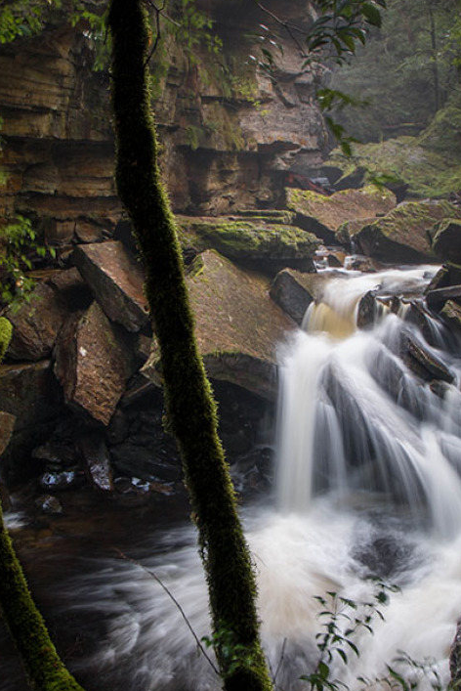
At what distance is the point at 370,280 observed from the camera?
12.8m

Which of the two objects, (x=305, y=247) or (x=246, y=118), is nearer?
(x=305, y=247)

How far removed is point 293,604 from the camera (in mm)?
6592

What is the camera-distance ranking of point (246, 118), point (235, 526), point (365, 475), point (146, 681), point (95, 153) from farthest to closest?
point (246, 118), point (95, 153), point (365, 475), point (146, 681), point (235, 526)

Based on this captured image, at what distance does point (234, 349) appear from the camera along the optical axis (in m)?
9.28

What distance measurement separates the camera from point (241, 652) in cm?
174

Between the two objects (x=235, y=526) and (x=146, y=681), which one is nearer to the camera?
(x=235, y=526)

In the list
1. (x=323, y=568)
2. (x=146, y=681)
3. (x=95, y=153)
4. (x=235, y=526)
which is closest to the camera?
(x=235, y=526)

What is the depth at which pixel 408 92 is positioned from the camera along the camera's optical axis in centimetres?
2477

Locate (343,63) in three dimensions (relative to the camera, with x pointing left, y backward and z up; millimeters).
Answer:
(-434, -1904, 1083)

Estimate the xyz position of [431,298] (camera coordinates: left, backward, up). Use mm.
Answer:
(-4302, -10816, 1022)

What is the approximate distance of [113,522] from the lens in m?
8.39

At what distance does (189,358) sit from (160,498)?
25.9ft

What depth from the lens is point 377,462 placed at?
9.09 m

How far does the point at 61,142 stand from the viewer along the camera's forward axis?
417 inches

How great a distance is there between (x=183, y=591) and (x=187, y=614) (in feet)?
1.05

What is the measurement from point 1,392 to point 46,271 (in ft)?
9.71

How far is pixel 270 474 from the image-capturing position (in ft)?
31.9

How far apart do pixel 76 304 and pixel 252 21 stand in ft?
34.5

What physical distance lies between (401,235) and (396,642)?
36.2 ft

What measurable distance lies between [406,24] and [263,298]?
20887mm

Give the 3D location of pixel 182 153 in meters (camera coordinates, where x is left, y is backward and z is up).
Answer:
(1.31, -13.86, 5.26)

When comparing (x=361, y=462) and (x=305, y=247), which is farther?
(x=305, y=247)
